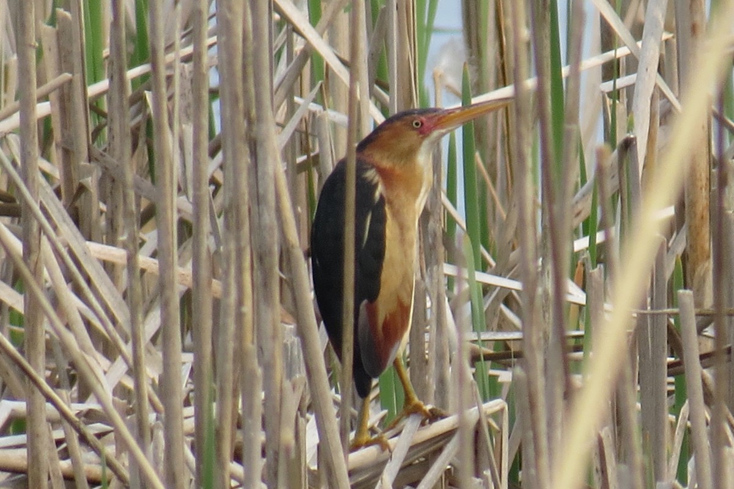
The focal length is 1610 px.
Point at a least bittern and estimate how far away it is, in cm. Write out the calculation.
Position in the image: (381, 243)
Endpoints: (352, 447), (405, 111)
Size in pixels = √((405 − 352)² + (447 − 111)²) = 340 px
Physical size ≈ 19.0 cm
Distance from the camera = focal length × physical size ÷ size in pixels = 1610 × 19.0 ÷ 340 = 90.0 cm
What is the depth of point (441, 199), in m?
0.83
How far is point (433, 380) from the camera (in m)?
0.83
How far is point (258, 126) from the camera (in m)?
0.61
